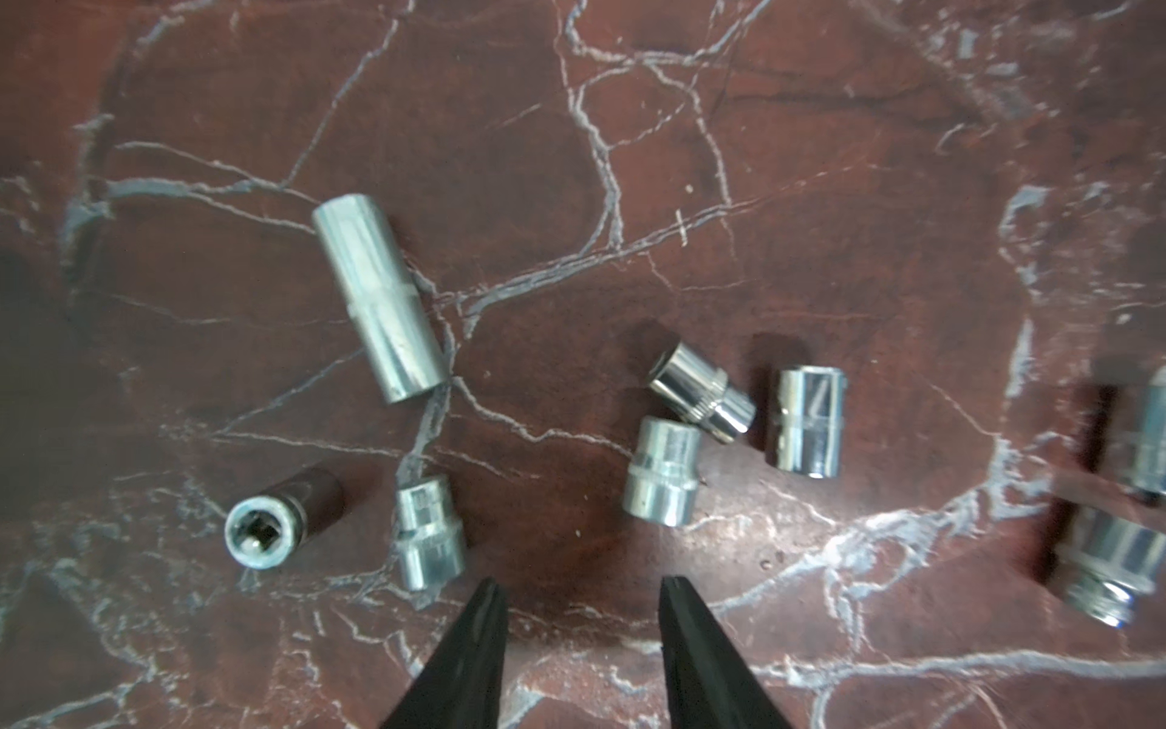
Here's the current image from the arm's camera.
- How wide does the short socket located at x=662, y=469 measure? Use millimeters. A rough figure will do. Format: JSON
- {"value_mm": 17}
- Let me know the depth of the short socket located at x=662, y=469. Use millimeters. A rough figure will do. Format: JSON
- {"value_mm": 101}
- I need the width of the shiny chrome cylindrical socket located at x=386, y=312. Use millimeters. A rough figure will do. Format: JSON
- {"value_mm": 16}
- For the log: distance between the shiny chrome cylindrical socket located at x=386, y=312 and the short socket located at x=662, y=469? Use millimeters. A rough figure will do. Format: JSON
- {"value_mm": 76}
